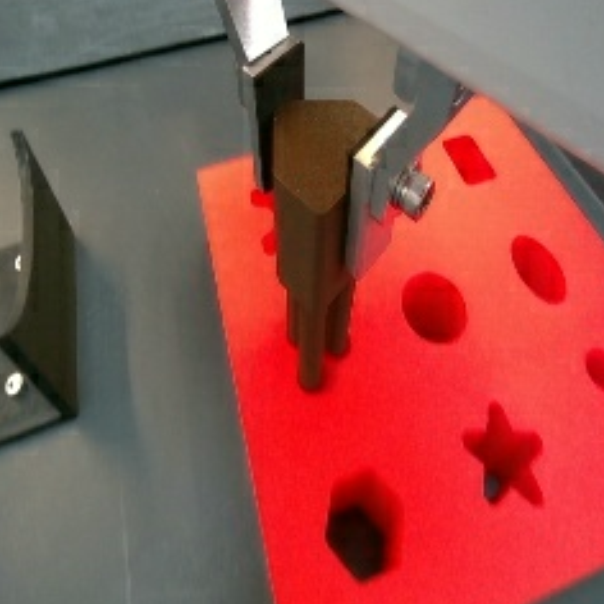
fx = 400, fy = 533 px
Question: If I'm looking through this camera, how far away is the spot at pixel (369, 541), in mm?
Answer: 217

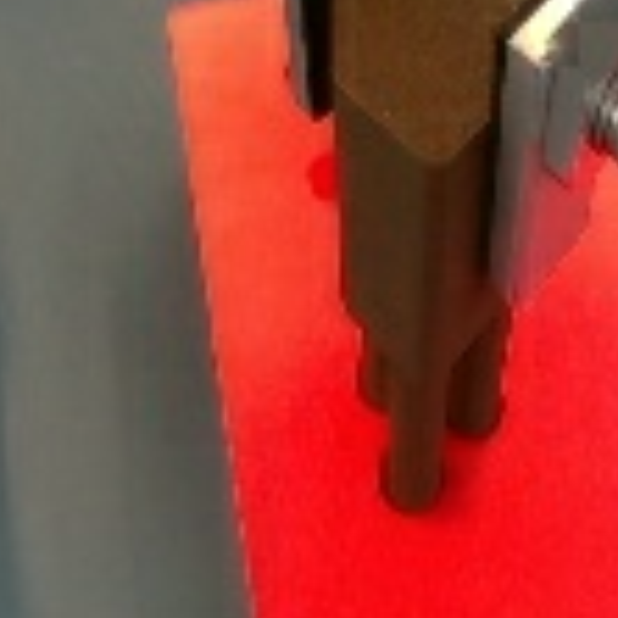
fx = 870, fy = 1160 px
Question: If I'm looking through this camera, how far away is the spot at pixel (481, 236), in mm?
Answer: 133

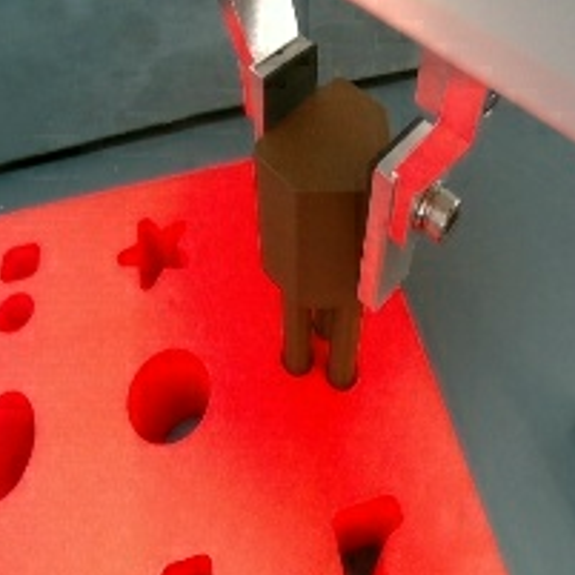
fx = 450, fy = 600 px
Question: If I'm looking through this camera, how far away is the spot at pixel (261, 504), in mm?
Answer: 168

